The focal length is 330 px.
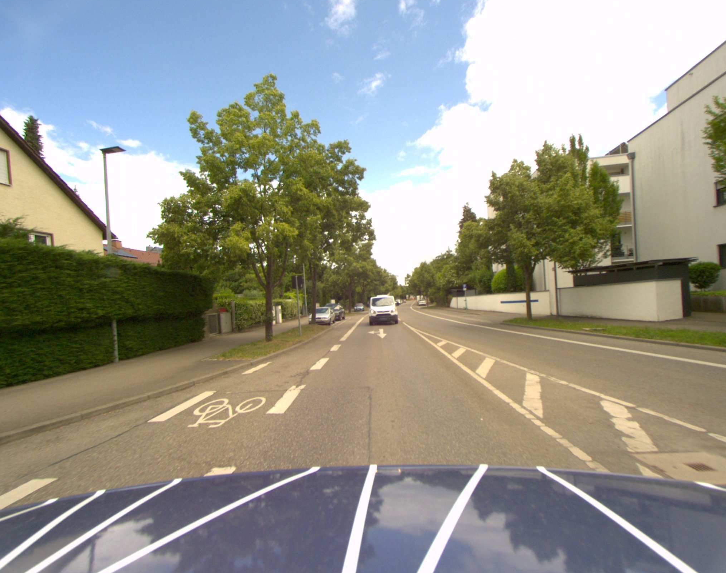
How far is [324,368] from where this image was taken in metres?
8.23

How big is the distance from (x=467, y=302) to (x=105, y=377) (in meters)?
36.9

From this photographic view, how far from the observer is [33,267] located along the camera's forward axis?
23.0ft

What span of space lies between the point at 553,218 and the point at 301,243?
1185 centimetres

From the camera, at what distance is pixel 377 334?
53.0 feet

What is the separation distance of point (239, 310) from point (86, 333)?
379 inches

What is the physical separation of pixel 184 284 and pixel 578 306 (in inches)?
756

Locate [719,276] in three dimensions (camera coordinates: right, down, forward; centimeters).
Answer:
(1579, -41, 1392)

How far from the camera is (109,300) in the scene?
348 inches

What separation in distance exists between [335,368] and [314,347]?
4.41m

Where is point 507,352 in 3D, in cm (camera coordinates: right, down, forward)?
(431, 199, 949)

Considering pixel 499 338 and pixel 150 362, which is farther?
pixel 499 338

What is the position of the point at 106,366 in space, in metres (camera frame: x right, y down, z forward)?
(-6.99, 2.22, 9.07)

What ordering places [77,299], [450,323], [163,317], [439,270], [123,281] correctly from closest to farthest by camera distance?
[77,299] < [123,281] < [163,317] < [450,323] < [439,270]

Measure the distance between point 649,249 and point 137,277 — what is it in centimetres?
2516

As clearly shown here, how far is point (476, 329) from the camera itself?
16.5 m

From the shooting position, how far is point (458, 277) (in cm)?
4961

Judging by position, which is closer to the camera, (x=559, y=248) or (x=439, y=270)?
(x=559, y=248)

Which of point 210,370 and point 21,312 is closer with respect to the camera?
point 21,312

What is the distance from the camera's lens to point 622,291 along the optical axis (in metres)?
14.3

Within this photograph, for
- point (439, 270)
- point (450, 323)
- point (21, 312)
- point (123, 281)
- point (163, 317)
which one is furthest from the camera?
point (439, 270)

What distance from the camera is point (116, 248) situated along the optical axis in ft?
111

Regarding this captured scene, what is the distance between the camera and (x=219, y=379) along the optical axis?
24.6 feet
